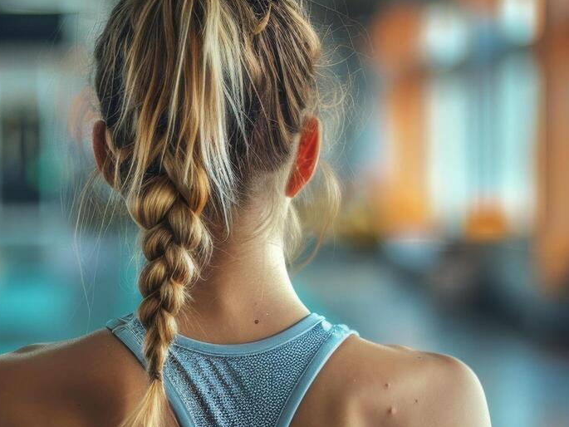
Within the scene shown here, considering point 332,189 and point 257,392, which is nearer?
point 257,392

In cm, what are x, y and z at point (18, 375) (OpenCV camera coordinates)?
(-19, 11, 90)

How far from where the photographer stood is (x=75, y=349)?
0.93 metres

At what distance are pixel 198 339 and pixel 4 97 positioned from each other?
2203cm

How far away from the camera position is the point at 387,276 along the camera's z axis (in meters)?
15.6

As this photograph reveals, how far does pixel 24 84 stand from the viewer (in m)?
22.3

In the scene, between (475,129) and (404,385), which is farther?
(475,129)

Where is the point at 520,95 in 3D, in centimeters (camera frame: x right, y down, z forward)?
(219, -110, 1255)

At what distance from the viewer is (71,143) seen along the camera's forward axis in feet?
3.84

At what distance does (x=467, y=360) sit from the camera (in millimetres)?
9174

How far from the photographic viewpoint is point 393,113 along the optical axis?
60.6ft

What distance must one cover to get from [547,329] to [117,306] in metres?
3.61

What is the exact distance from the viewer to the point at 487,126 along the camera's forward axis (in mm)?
13293

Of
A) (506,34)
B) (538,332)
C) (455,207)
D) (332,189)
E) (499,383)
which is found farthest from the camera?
(455,207)

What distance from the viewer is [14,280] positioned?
1393 cm

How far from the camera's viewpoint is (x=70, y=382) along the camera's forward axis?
3.00 feet

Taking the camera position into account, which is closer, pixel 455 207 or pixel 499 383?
pixel 499 383

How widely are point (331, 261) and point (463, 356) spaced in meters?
8.15

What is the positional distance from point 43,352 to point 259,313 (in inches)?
6.6

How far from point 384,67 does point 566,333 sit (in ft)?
31.1

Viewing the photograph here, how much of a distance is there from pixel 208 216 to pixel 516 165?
39.3ft

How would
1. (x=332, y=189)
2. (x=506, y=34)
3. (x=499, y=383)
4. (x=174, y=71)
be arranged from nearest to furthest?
1. (x=174, y=71)
2. (x=332, y=189)
3. (x=499, y=383)
4. (x=506, y=34)

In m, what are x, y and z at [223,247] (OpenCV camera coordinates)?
(-0.05, 0.03, 0.99)
